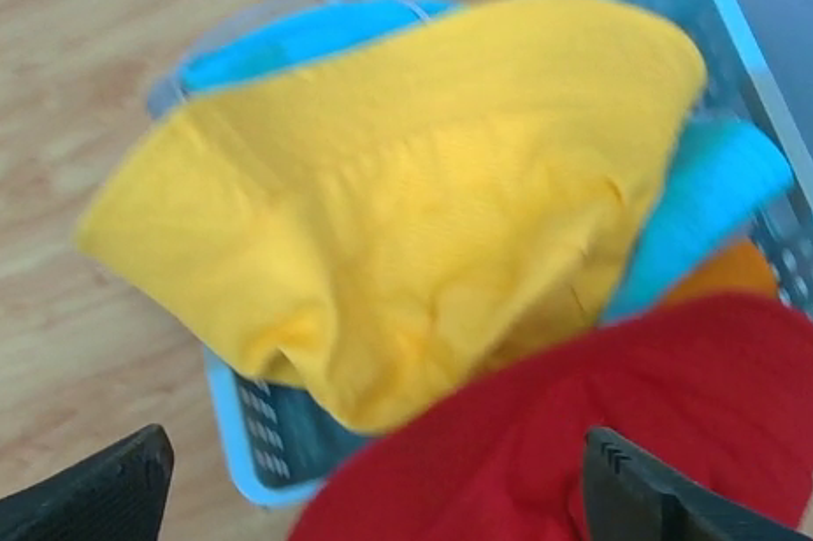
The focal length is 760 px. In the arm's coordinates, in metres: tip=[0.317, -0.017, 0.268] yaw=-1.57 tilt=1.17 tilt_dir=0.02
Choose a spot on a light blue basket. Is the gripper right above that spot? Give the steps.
Light blue basket: at (287, 443)
Where the gripper would land: (406, 519)
Gap right in the picture ≈ -0.063 m
Gap up in the picture ≈ 0.043 m
Picture right, in the arm's axes = (cos(yaw), sin(yaw)) = (cos(-1.57), sin(-1.57)) = (0.001, -1.000)
Picture up, in the arm's axes = (-sin(yaw), cos(yaw)) = (1.000, 0.001)
Move = gap right · picture right + gap up · picture up = -0.063 · (0.001, -1.000) + 0.043 · (1.000, 0.001) = (0.043, 0.063) m
New position = tip + move = (0.317, -0.017) + (0.043, 0.063) = (0.360, 0.046) m
Length of the move = √(0.043² + 0.063²) = 0.076 m
Lined up (within 0.02 m)? 0.076 ≥ 0.02, so no
